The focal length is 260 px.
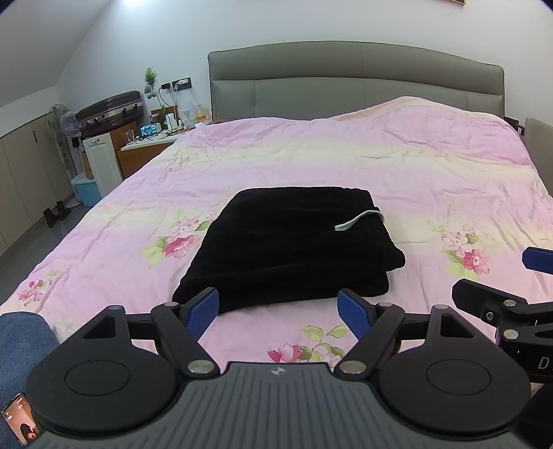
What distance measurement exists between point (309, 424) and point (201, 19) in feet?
6.62

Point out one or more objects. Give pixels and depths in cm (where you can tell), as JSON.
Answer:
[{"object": "black pants", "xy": [286, 245], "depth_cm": 34.7}, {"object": "grey headboard", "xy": [356, 76], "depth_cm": 119.9}, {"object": "nightstand", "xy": [149, 145], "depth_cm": 146.1}, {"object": "suitcase", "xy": [110, 112], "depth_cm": 146.5}, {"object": "white drawstring", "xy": [345, 226], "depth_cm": 36.9}, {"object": "fan", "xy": [62, 117]}]

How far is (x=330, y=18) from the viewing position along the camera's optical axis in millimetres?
1151

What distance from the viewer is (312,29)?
3.993 ft

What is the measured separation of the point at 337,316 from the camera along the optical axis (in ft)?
0.97

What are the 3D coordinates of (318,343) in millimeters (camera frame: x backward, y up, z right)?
(-270, -130, 51)

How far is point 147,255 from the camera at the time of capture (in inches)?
17.34

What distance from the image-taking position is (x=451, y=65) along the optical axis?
3.201 ft

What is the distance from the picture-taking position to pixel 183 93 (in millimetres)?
1630

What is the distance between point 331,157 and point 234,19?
1319mm

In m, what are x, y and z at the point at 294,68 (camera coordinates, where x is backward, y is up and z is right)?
(-1.276, 0.924, 0.119)

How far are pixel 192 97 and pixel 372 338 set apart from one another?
194.9 cm

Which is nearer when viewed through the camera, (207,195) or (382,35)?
(207,195)

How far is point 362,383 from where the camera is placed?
0.05 meters

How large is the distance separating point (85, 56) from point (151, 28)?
0.88 metres

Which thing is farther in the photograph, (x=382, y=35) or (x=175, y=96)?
(x=175, y=96)

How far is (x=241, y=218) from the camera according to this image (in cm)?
42.3
